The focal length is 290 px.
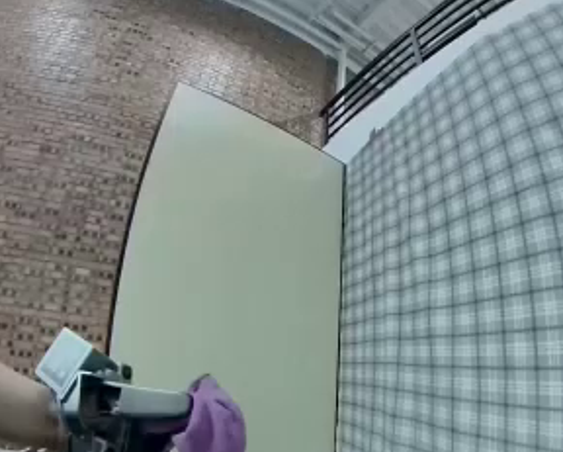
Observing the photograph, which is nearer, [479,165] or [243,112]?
[479,165]

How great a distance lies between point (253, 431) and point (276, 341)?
30.7 cm

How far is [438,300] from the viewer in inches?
29.45

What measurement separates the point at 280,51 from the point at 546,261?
149.26 inches

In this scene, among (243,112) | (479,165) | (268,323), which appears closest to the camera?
(479,165)

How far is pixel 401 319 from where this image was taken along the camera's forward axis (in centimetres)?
85.8

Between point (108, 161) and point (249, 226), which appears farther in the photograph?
point (108, 161)

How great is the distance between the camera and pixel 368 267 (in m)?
1.128

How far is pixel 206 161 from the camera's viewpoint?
3.303ft

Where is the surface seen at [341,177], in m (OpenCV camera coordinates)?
(0.256, -0.221, 1.325)

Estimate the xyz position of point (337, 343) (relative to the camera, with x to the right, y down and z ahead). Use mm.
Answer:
(207, 443, 1052)

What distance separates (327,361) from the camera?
1005 millimetres

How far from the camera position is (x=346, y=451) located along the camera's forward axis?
86.3 centimetres

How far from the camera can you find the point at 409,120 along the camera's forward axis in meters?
1.182

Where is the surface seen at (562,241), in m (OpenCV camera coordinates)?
(0.600, -0.009, 0.480)

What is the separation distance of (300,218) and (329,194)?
0.662ft

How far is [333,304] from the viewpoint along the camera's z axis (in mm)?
1100

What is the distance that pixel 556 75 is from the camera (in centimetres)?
60.8

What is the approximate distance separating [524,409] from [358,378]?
0.624m

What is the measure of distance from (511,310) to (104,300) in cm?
225.4

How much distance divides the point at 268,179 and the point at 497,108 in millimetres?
786

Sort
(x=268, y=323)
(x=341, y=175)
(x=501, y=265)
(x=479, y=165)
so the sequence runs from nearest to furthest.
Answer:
1. (x=501, y=265)
2. (x=479, y=165)
3. (x=268, y=323)
4. (x=341, y=175)

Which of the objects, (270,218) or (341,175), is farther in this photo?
(341,175)
